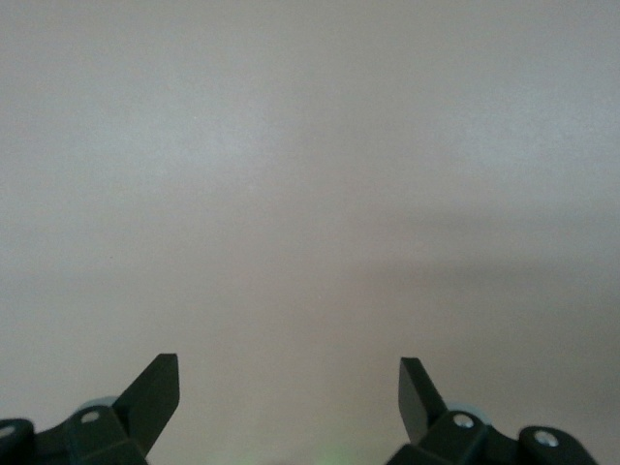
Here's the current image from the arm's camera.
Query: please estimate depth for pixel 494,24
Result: about 0.555m
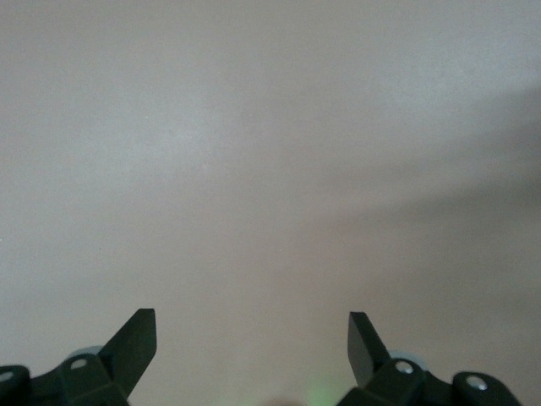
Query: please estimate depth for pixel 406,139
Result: about 0.591m
